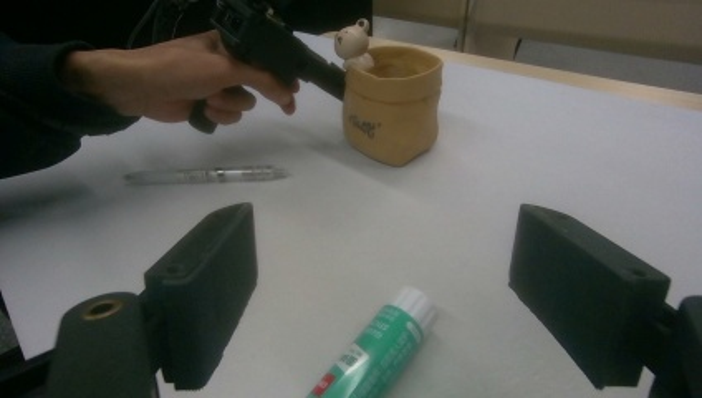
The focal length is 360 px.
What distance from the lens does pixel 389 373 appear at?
154mm

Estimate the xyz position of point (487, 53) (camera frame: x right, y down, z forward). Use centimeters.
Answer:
(71.0, -75.0, 185.3)

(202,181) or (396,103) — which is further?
(202,181)

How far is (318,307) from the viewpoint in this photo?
0.205 meters

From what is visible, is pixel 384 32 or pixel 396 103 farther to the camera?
pixel 384 32

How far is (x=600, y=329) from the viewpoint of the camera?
2.77 inches

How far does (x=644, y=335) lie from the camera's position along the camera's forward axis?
0.216 feet

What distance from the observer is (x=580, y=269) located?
0.247ft

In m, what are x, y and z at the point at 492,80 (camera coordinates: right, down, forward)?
(0.168, -0.140, 0.424)

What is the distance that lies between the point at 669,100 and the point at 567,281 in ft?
1.493

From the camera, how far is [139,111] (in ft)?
0.890

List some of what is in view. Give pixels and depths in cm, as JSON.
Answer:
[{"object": "green-and-white glue stick", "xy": [373, 349], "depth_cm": 15.6}, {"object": "pen", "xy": [206, 174], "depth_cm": 30.5}]

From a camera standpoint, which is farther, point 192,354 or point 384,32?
point 384,32

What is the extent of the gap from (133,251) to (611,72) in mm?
2499

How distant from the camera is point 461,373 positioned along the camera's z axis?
170 mm

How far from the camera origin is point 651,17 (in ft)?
4.090

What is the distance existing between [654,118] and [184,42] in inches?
16.31

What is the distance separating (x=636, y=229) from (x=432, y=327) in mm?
154
